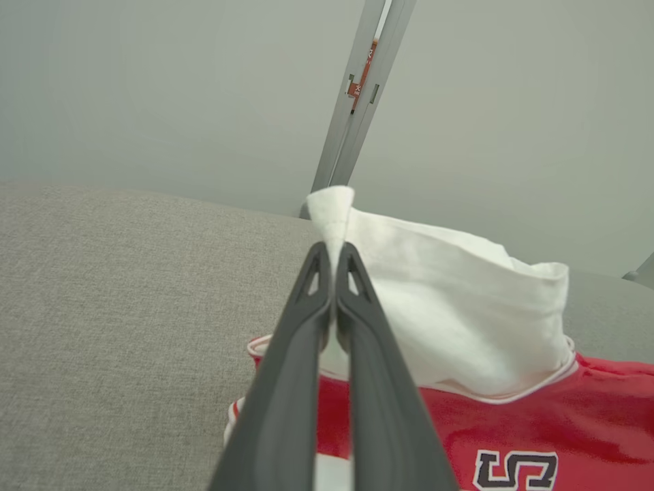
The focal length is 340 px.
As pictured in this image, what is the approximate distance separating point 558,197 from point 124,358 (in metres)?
0.913

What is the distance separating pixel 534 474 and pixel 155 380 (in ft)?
0.791

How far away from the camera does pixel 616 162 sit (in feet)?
2.442

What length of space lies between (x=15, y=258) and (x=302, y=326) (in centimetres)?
28.3

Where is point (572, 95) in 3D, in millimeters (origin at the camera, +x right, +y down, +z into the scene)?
(487, -297, 638)

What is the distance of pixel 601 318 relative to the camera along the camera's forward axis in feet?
1.335

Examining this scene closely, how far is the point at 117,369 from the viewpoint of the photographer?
195 millimetres

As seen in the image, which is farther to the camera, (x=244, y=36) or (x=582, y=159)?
(x=582, y=159)

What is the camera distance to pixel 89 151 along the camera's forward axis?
0.605m

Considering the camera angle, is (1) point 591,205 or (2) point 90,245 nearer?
(2) point 90,245

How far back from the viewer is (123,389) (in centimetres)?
18.8

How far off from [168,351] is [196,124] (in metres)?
0.501

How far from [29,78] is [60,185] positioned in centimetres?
35.8

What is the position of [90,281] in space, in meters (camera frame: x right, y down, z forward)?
(-0.174, 0.027, 0.240)

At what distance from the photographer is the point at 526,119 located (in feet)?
2.160

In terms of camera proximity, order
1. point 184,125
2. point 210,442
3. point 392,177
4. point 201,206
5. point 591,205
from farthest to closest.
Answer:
point 591,205
point 392,177
point 184,125
point 201,206
point 210,442

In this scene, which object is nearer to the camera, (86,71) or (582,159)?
(86,71)

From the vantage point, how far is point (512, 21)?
1.797ft

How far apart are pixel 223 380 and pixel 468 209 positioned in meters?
0.712

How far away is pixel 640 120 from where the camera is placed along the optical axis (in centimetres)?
68.7

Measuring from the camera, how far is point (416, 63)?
1.881ft

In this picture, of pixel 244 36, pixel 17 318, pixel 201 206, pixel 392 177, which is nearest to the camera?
pixel 17 318

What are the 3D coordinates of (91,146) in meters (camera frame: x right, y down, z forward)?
(-0.440, -0.184, 0.600)
